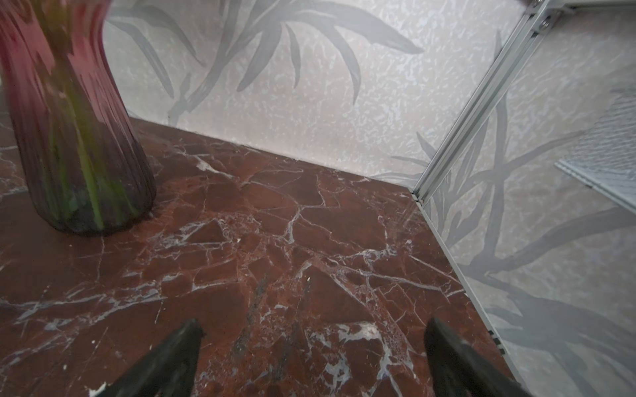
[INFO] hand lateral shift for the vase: 8.3 inches to the left.
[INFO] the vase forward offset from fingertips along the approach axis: 5.3 inches.
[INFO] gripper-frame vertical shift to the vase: 1.0 inches up.
